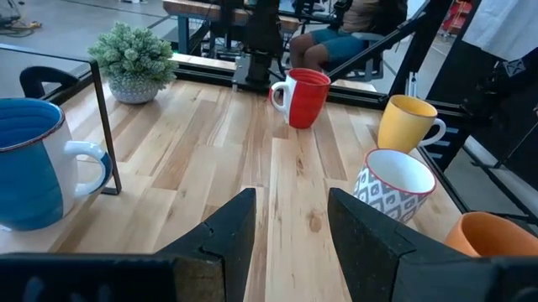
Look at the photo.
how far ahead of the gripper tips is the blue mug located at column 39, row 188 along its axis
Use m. 0.109 metres
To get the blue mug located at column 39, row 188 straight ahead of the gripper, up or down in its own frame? Down
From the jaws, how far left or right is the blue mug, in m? Left by 0.208 metres
